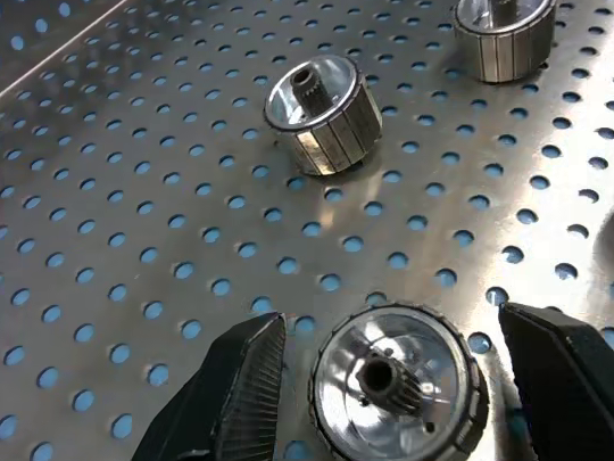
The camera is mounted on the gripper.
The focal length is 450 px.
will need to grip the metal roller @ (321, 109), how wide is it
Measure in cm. 3.3
